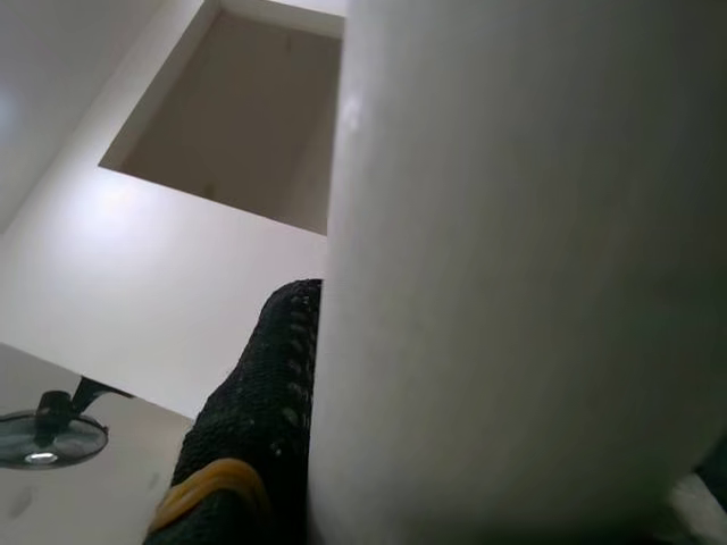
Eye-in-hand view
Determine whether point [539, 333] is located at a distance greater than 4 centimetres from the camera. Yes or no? Yes
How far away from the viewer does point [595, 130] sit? About 4.8 centimetres.
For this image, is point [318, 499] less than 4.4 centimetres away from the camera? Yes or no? No
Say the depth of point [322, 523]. Close to 6.3 centimetres.
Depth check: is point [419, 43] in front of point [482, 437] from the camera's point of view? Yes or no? No
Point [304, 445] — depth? Maybe 6.2 centimetres.
